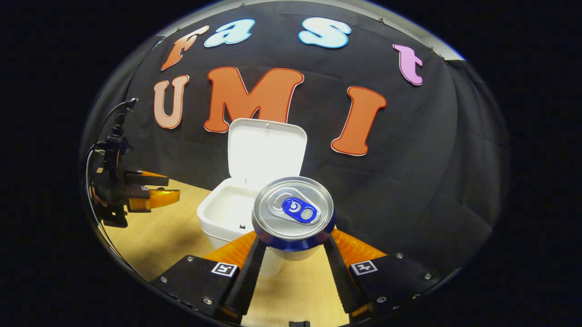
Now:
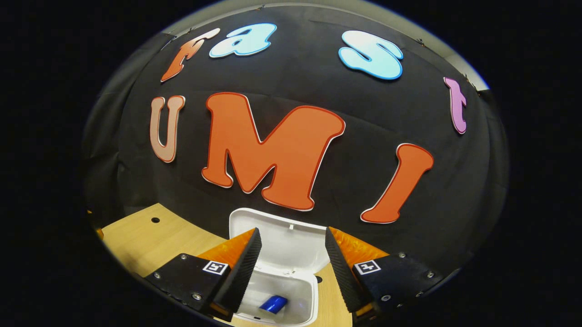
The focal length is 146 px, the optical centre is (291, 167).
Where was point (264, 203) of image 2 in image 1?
hidden
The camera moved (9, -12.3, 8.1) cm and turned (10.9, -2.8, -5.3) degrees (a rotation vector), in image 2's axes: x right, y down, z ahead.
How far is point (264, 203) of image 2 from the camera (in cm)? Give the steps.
Same point in image 1: hidden, so can't triangulate
Depth by eye ≈ 35.3 cm
